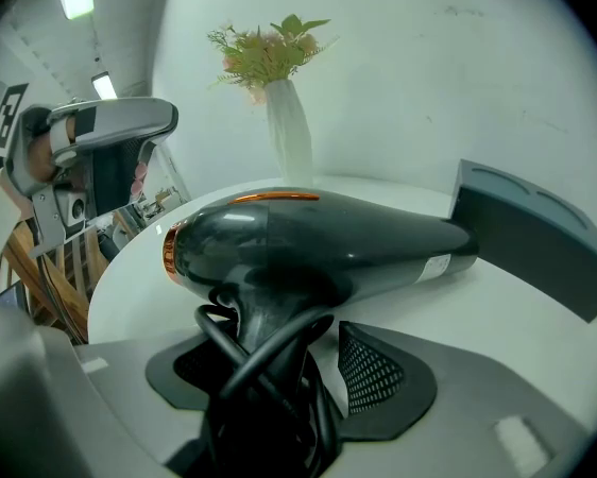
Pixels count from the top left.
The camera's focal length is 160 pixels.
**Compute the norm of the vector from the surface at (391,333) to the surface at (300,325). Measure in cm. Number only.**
4.3

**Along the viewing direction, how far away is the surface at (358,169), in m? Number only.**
0.339

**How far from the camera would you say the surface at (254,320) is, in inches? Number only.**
2.7

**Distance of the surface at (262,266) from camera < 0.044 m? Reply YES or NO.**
NO

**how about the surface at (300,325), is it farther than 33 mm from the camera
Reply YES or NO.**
YES

